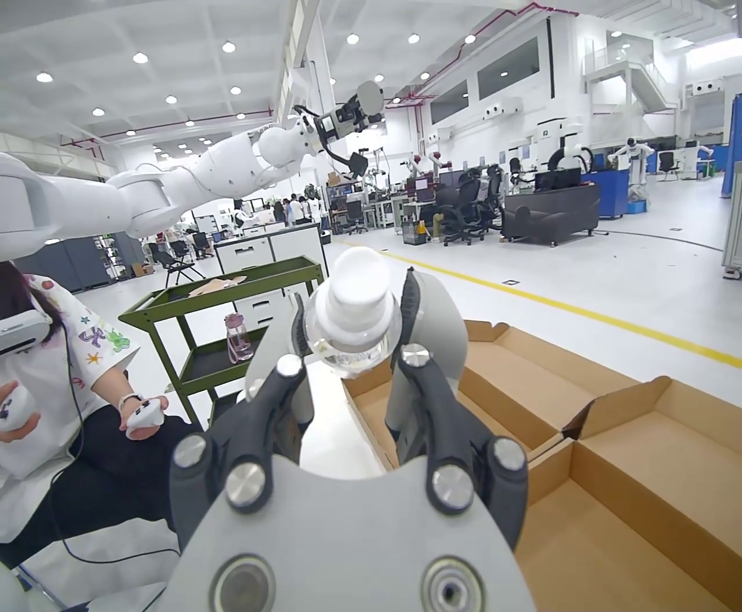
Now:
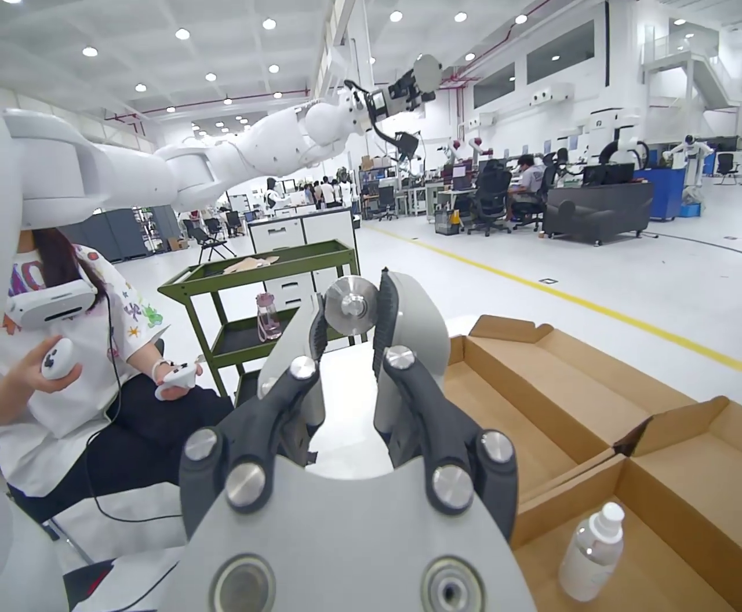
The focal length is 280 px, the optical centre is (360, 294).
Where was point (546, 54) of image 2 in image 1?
[495, 70]
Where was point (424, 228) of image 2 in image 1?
[392, 239]
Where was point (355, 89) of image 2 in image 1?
[304, 113]
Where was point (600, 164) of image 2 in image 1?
[549, 170]
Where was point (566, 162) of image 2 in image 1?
[518, 171]
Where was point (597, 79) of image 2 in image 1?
[543, 92]
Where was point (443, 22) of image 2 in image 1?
[398, 44]
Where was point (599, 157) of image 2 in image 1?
[547, 165]
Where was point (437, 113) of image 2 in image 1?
[398, 130]
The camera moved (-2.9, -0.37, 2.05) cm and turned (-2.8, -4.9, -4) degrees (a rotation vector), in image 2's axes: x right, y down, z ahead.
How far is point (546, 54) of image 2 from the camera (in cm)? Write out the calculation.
Match in image 1: (495, 70)
Lens distortion: too large to triangulate
Depth ≈ 478.9 cm
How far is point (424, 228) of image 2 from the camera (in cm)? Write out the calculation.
Match in image 1: (392, 239)
Lens distortion: small
Without the rotation = (392, 239) rotated by (2.8, 4.9, 4) degrees = (421, 227)
Shift in x = 421 - 424 = -3 px, too small to triangulate
Depth ≈ 545.8 cm
